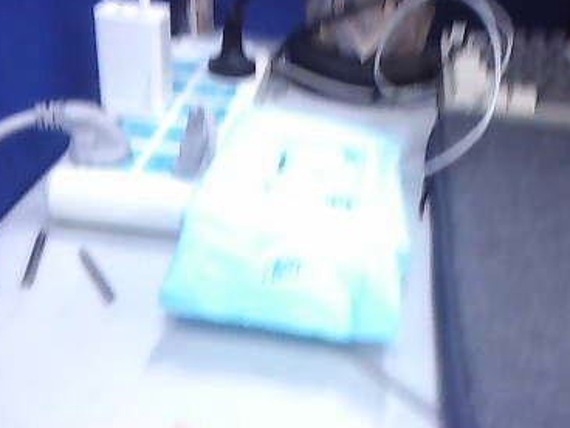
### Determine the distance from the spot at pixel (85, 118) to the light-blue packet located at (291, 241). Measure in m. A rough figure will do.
0.16

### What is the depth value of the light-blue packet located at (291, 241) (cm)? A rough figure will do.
34

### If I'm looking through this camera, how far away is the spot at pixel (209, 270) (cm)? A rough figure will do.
33

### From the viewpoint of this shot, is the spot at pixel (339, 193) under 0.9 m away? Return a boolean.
true

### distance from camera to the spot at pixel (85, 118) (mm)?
424

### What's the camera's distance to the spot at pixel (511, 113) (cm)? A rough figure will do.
57

